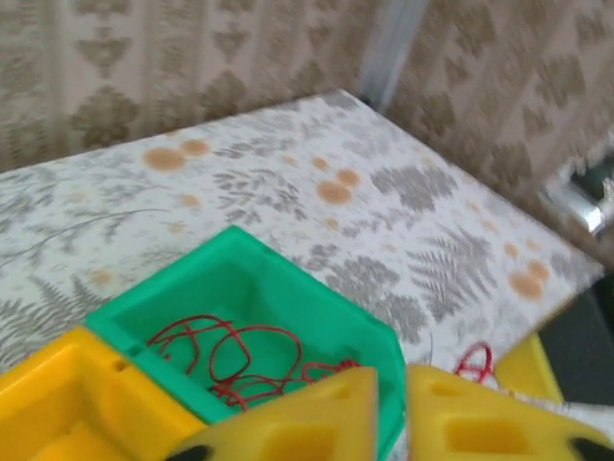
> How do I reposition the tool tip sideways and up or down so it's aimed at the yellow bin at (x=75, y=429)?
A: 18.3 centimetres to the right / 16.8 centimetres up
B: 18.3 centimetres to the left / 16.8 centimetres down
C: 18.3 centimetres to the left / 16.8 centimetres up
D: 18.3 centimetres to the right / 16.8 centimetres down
B
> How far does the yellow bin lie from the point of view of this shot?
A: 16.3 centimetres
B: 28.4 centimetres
B
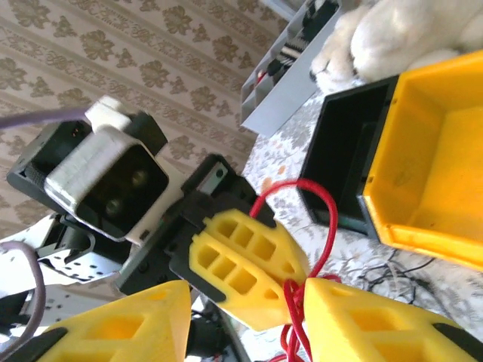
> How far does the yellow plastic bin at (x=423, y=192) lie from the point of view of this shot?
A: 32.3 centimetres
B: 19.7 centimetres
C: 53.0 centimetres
A
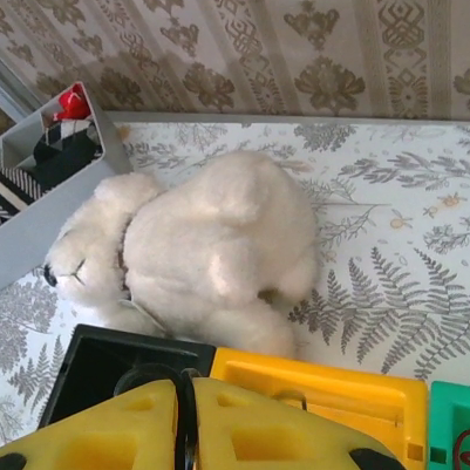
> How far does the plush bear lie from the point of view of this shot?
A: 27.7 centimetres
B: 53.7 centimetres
A
